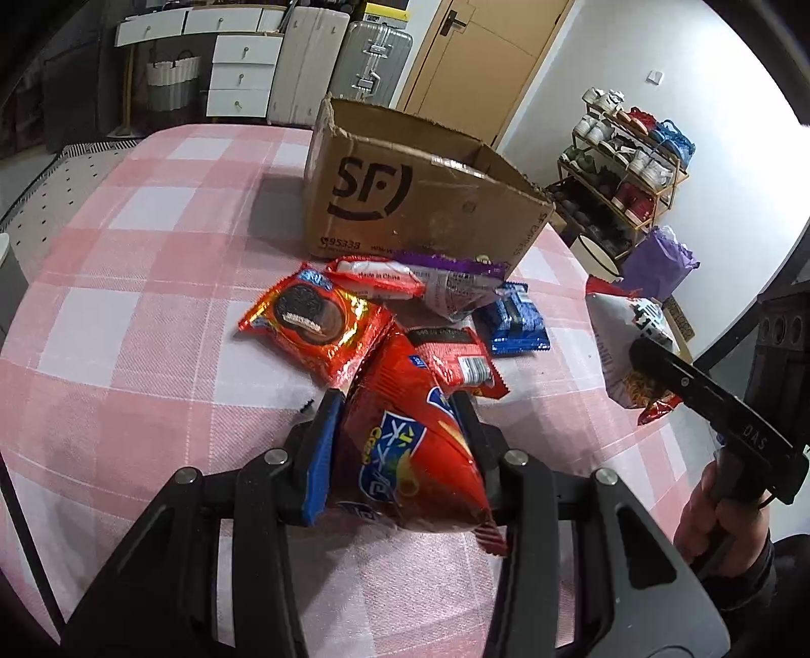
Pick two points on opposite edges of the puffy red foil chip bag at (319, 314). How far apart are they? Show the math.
Actual size ≈ 5.2 cm
Edge pixels: (294, 356), (337, 286)
Size in pixels = √((337 - 294)² + (356 - 286)²) = 82 px
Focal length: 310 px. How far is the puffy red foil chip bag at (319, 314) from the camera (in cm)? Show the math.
Depth = focal length · actual size / size in pixels = 310 · 5.2 / 82 = 19.7 cm
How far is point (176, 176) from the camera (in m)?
0.272
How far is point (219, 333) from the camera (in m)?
0.185
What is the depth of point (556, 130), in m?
1.923
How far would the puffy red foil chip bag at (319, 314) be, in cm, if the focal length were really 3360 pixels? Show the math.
Depth = focal length · actual size / size in pixels = 3360 · 5.2 / 82 = 213.1 cm
